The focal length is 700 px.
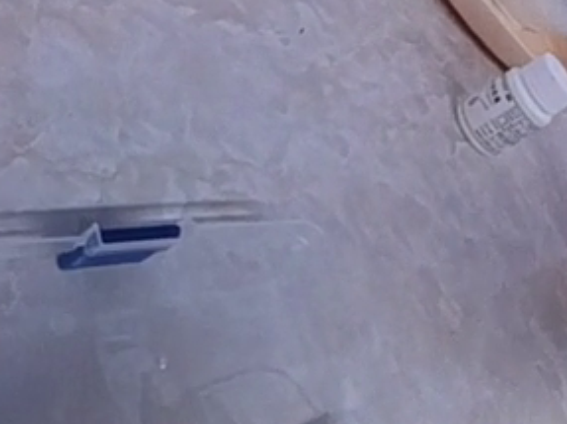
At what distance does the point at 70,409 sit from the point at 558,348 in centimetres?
26.1

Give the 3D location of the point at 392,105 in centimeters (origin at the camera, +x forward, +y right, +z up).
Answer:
(31.6, 5.0, 4.9)

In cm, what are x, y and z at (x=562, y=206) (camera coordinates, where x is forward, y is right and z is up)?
(41.7, 17.5, 0.7)

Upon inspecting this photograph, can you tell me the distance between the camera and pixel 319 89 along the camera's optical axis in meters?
0.280

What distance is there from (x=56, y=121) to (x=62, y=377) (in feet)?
0.238

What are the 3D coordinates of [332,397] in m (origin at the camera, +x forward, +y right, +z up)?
(0.205, 0.015, -0.056)

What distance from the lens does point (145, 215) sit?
7.43 inches

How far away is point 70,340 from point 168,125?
8.1 centimetres

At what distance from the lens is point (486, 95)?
0.346 m

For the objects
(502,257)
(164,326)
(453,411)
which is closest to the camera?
(164,326)

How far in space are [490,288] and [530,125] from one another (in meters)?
0.093

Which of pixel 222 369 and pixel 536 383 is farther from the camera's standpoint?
pixel 536 383

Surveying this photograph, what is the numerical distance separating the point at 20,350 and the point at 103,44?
10.6 centimetres

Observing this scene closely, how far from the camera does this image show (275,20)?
0.283 meters

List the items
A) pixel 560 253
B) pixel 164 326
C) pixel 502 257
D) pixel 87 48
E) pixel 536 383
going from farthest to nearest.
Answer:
pixel 560 253 > pixel 502 257 > pixel 536 383 > pixel 87 48 > pixel 164 326

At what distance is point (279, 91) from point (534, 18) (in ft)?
1.027

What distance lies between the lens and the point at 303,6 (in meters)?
0.307

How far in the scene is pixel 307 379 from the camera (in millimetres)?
201

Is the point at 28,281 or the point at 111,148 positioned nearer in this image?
the point at 28,281

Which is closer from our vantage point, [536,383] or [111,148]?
[111,148]

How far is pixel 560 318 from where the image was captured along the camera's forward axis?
34.2 centimetres

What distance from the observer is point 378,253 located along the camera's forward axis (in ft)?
0.836

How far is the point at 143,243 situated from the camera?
17.0cm
